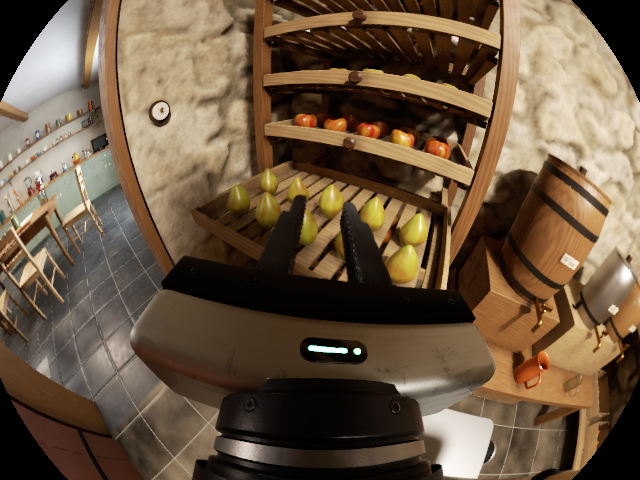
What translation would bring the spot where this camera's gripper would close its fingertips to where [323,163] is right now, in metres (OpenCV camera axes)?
(0.014, -0.359, 0.814)

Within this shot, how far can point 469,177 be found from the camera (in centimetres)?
36.2

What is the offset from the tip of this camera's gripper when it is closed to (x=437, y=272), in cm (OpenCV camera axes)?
(24.4, 9.9, 18.5)

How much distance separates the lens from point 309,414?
3.1 centimetres

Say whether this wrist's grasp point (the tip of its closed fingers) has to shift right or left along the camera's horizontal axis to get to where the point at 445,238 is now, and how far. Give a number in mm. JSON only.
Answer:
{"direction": "right", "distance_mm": 292}

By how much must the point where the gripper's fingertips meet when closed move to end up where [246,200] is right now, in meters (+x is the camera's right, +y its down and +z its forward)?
(-0.182, -0.066, 0.277)

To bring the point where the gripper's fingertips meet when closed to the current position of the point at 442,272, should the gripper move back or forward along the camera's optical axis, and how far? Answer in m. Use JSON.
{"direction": "forward", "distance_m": 0.139}

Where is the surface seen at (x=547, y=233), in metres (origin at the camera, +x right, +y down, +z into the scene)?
(0.655, -0.019, 0.346)

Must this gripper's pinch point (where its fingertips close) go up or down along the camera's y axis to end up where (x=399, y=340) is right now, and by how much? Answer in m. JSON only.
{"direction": "down", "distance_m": 0.062}

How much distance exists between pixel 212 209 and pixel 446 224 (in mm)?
628

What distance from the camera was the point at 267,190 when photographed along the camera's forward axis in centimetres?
56.0

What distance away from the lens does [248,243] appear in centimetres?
38.2

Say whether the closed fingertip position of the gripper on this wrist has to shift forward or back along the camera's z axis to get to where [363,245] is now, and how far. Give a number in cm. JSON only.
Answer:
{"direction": "back", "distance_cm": 7.7}

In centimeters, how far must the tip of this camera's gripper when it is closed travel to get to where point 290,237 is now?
8.9

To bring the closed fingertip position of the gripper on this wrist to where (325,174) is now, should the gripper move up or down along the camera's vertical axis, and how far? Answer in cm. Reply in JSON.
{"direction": "up", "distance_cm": 20.0}

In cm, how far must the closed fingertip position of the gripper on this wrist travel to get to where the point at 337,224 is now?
30.1

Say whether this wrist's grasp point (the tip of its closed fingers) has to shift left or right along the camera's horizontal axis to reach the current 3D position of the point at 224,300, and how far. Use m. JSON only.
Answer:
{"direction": "left", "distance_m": 0.035}

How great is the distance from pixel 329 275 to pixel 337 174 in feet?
1.393

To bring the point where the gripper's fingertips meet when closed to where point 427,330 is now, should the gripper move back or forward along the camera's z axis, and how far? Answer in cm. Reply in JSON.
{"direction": "back", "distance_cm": 14.4}

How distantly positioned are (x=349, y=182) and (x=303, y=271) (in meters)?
0.442
